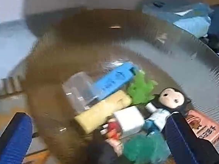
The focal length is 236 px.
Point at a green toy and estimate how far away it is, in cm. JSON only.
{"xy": [141, 88], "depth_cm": 30.5}
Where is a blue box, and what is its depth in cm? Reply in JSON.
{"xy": [113, 83], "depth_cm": 30.2}
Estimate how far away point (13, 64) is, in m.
0.303
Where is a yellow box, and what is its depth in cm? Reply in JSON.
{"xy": [101, 111], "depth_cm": 26.3}
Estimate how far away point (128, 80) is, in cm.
31.2
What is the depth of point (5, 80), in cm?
28.1
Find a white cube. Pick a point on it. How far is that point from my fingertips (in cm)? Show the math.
Where the fingertips would meet: at (96, 116), depth ≈ 13.1 cm
White cube: at (130, 121), depth ≈ 24.9 cm
Forward = object depth - fingertip depth = 24.9 - 13.1 = 11.8 cm
Right of the fingertips ≈ 3.7 cm
Down from the fingertips ≈ 3.8 cm
Distance = sqrt(forward^2 + right^2 + down^2) = sqrt(11.8^2 + 3.7^2 + 3.8^2) = 12.9 cm
